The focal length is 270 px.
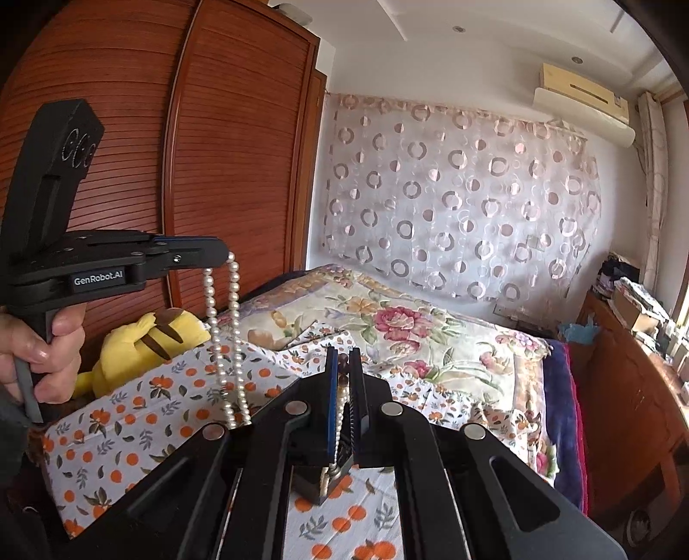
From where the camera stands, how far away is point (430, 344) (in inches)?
40.96

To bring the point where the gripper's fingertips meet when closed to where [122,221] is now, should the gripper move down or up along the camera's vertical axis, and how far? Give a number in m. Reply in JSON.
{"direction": "up", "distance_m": 0.260}

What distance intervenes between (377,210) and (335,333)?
1.365 m

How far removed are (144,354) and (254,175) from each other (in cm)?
86.0

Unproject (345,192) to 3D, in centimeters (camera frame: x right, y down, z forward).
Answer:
(1.9, -84.2, 216.4)

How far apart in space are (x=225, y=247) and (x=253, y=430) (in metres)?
0.129

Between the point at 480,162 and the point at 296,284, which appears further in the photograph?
the point at 480,162

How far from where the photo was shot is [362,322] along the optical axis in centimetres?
115.0

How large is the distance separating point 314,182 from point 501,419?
226.7cm

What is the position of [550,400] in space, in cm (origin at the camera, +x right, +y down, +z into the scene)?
(79.6, 42.2, 72.1)

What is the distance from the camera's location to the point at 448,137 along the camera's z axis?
1626 millimetres

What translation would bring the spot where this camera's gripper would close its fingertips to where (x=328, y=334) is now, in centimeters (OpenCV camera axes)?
(-5.6, 13.5, 89.5)

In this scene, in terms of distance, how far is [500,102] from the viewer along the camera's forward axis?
1.338 m

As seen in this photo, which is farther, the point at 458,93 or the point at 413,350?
the point at 458,93

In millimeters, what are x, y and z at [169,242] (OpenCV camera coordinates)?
(-102, -28, 130)

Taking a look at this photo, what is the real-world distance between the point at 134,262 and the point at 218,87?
1.016 metres

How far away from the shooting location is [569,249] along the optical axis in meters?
1.401

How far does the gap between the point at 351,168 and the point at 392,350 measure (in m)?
1.661

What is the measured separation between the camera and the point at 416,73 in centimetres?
154.4

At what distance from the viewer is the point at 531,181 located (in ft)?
4.681

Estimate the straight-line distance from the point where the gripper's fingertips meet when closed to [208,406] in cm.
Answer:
33.0

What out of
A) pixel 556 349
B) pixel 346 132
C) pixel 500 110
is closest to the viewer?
pixel 556 349

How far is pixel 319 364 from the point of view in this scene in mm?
835

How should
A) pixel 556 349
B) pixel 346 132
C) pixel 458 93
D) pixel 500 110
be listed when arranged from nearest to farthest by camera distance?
pixel 556 349
pixel 500 110
pixel 458 93
pixel 346 132

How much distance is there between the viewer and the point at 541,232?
4.908 feet

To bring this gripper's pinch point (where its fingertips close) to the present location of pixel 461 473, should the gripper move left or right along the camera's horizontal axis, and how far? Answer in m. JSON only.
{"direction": "right", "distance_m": 0.033}
